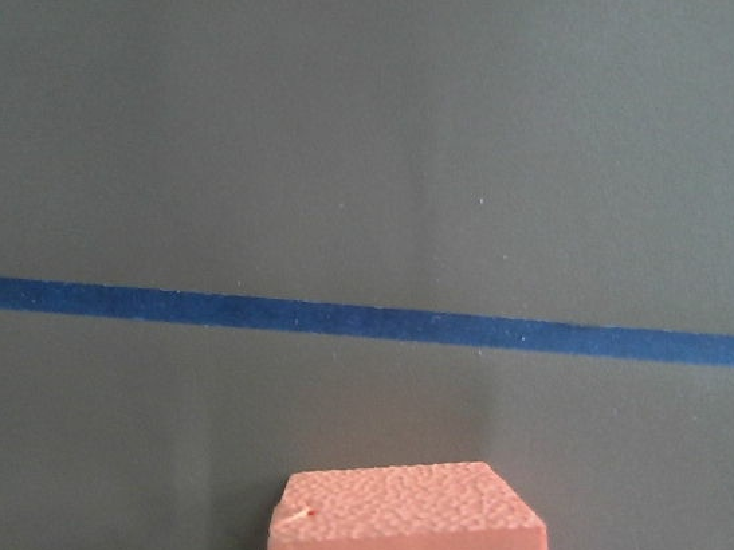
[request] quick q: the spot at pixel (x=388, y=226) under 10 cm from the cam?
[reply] no
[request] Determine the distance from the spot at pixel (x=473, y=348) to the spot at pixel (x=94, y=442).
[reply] 11.6 cm
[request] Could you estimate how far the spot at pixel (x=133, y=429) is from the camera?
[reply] 18.3 cm
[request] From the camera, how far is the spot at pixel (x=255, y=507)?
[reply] 18.3 cm
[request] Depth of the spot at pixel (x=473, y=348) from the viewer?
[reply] 18.8 cm
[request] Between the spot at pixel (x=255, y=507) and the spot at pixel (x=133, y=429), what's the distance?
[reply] 4.3 cm
